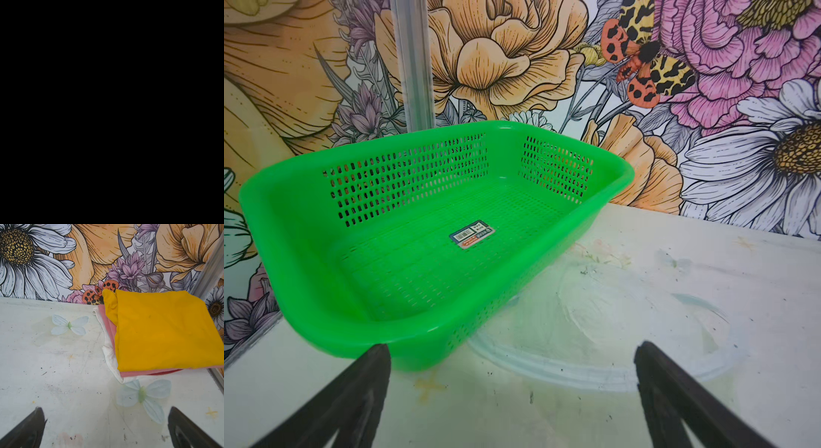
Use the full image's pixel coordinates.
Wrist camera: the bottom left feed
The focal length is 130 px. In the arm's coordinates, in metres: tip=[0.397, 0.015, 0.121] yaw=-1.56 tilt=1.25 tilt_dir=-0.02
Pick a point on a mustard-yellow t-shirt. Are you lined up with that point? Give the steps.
Mustard-yellow t-shirt: at (169, 332)
Going straight down, the gripper lands at: (98, 443)
Error right in the image ≈ 0.125 m
Error up in the image ≈ 0.147 m
Image right, in the arm's axes = (cos(yaw), sin(yaw)) = (cos(-1.56), sin(-1.56)) = (0.011, -1.000)
Image up, in the arm's axes = (-sin(yaw), cos(yaw)) = (1.000, 0.011)
Move = error right · image right + error up · image up = 0.125 · (0.011, -1.000) + 0.147 · (1.000, 0.011) = (0.148, -0.123) m
Goal = tip + move = (0.397, 0.015) + (0.148, -0.123) = (0.545, -0.108) m
Length of the move = √(0.148² + (-0.123)²) = 0.192 m
Lined up (within 0.02 m)? 0.192 ≥ 0.02, so no
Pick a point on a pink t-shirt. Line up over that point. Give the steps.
Pink t-shirt: at (140, 374)
Going straight down, the gripper lands at: (98, 443)
Error right in the image ≈ 0.072 m
Error up in the image ≈ 0.091 m
Image right, in the arm's axes = (cos(yaw), sin(yaw)) = (cos(-1.56), sin(-1.56)) = (0.011, -1.000)
Image up, in the arm's axes = (-sin(yaw), cos(yaw)) = (1.000, 0.011)
Move = error right · image right + error up · image up = 0.072 · (0.011, -1.000) + 0.091 · (1.000, 0.011) = (0.092, -0.071) m
Goal = tip + move = (0.397, 0.015) + (0.092, -0.071) = (0.489, -0.056) m
Length of the move = √(0.092² + (-0.071)²) = 0.116 m
Lined up before the move (within 0.02 m)? 0.116 ≥ 0.02, so no
